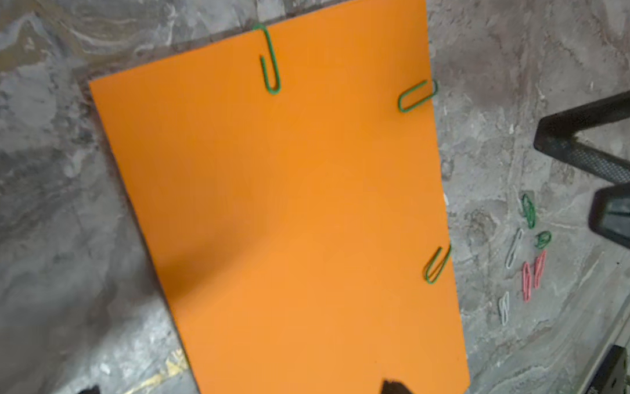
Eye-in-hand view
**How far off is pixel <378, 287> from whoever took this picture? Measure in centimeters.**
18 cm

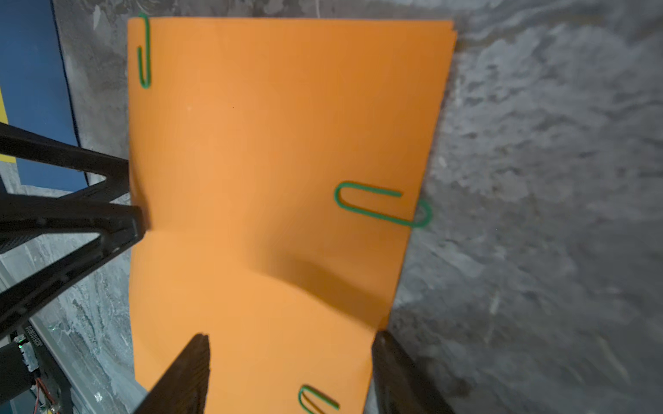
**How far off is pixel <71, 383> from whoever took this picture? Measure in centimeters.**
31 cm

